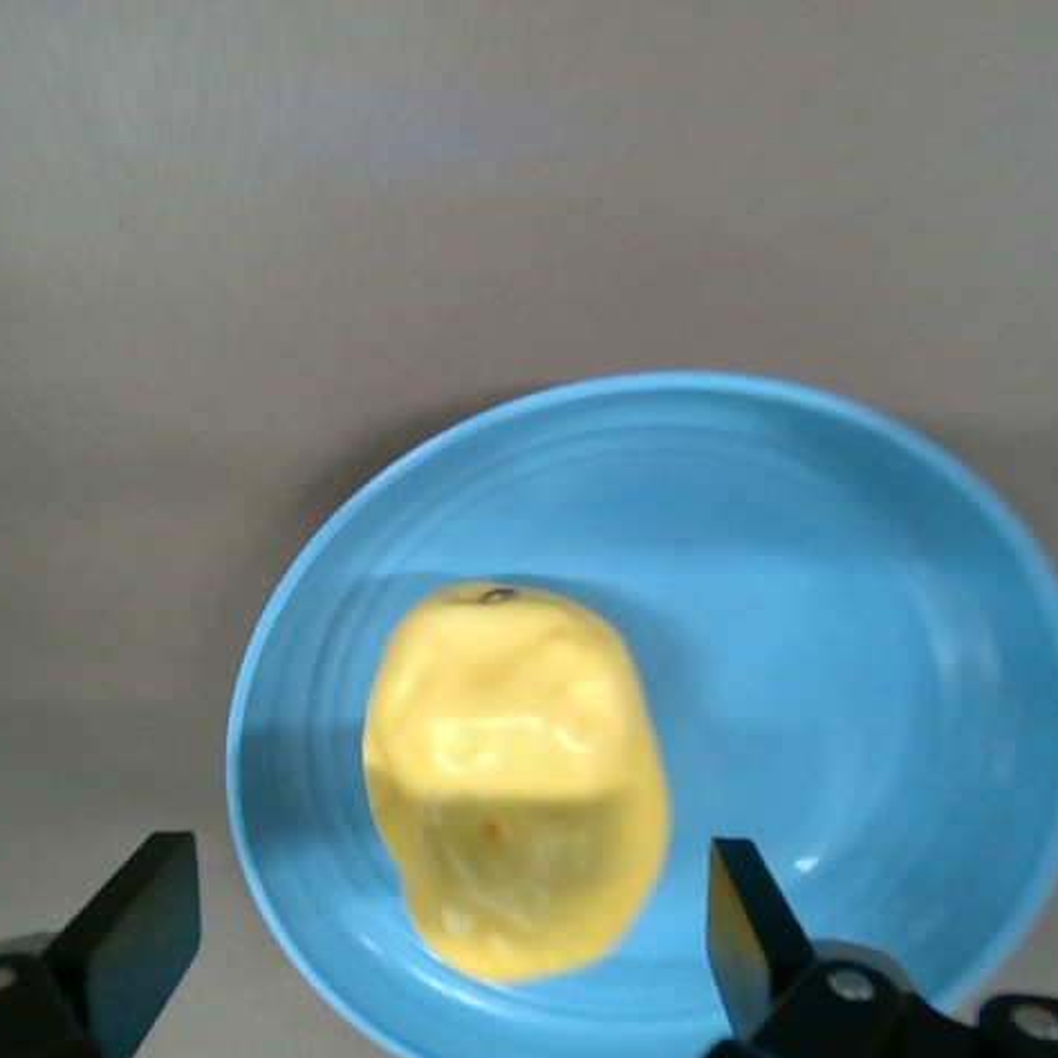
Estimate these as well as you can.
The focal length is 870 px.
Q: Which side is the yellow potato on compared to the light-blue plate at pixel (843, 622) in the image, right or left?
A: left
B: right
A: A: left
Q: Quick check: is the yellow potato narrow enough for fingers that open to 4 cm?
A: No
B: Yes
A: A: No
Q: Considering only the image's vertical axis, to reach the light-blue plate at pixel (843, 622), which way does the yellow potato need to move?
A: up
B: down
A: A: up
